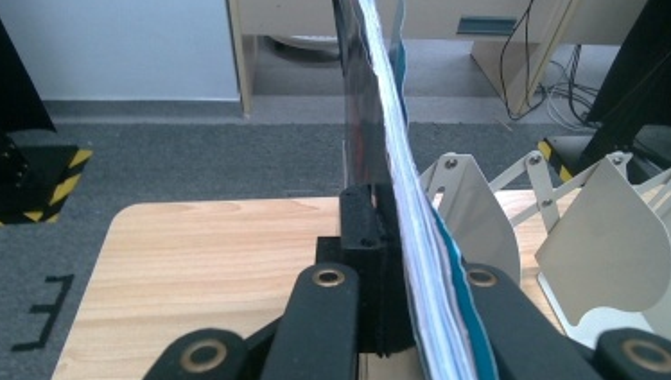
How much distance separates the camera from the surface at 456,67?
~1.99 m
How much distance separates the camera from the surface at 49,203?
~1.23 m
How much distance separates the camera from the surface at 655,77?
~1.23 m
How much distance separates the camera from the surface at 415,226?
~0.07 m
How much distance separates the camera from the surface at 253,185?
~1.34 m
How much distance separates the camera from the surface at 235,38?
~1.37 m
